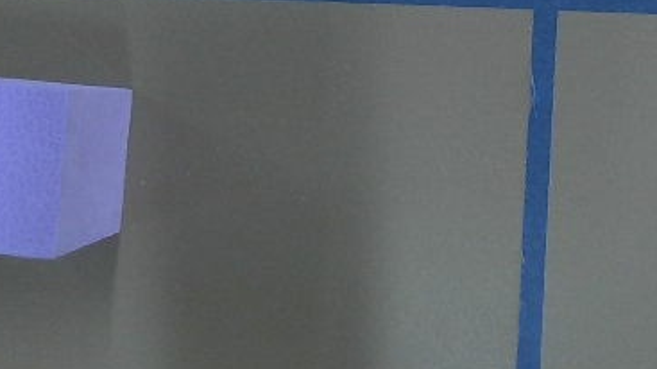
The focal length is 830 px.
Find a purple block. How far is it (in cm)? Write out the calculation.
Position in the image: (2, 167)
Opposite edges: (2, 255), (17, 80)
Size in pixels = √((17 - 2)² + (255 - 80)²) = 176 px
Actual size ≈ 6.2 cm
Depth = focal length × actual size / size in pixels = 830 × 6.2 / 176 = 29.2 cm
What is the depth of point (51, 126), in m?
0.290
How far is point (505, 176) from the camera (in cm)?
34.5
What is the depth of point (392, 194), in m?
0.347
